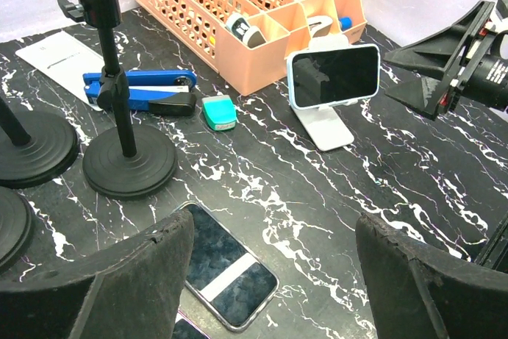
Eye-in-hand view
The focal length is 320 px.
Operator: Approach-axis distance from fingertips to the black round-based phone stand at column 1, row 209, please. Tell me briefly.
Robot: 105 millimetres along the approach axis.
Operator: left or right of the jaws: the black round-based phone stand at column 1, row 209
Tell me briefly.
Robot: Left, that's it.
